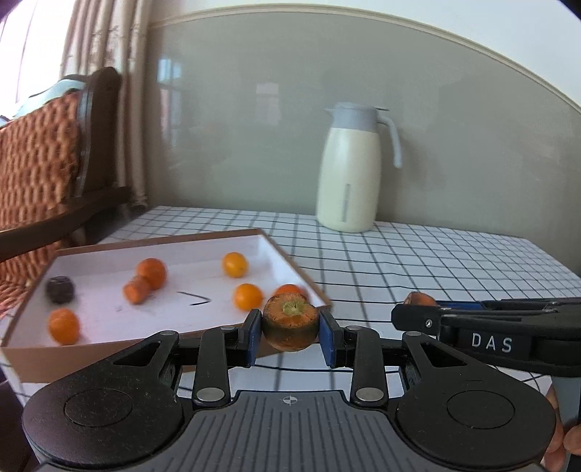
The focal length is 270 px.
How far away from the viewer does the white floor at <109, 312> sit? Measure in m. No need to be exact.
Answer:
0.26 meters
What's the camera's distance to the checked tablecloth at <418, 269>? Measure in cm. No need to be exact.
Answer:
43 centimeters
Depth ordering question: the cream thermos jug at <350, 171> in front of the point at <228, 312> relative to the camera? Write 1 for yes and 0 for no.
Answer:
0
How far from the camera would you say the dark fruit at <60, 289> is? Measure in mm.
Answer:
246 millimeters
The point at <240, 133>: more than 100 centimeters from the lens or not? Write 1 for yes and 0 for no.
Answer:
0
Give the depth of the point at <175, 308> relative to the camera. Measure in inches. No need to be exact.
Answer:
11 inches
